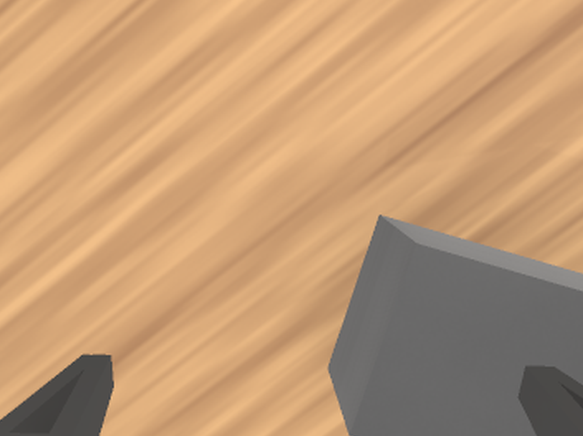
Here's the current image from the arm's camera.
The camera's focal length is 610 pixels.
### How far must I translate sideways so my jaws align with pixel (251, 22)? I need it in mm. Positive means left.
11

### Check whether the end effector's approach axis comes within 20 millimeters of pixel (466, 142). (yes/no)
No.

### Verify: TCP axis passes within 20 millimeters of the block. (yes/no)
No.

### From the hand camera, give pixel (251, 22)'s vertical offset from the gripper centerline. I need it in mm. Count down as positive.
-47

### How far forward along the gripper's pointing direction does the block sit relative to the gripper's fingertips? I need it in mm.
26

